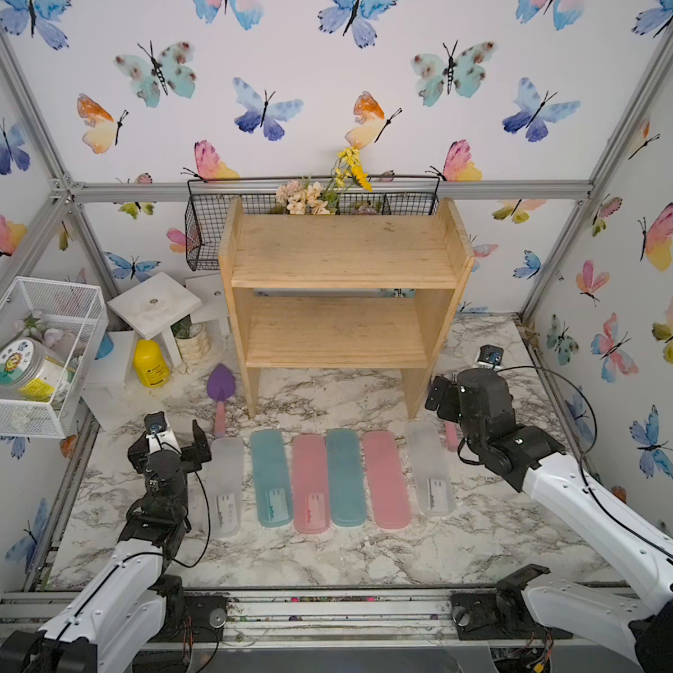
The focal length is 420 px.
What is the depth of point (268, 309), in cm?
95.7
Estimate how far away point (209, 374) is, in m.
1.10
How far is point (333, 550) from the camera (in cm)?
83.2
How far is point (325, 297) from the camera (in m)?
0.98
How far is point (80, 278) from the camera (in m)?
1.06
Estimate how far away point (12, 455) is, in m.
0.82
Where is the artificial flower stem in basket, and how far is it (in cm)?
(47, 336), 76.8 cm
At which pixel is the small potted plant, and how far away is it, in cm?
(192, 339), 106.7 cm
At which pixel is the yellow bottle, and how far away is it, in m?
(150, 364), 0.994 m
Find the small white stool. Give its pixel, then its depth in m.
(152, 307), 0.942 m
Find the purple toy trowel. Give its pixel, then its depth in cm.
(221, 385), 108.8 cm
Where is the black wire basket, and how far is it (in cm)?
(203, 218), 98.6 cm
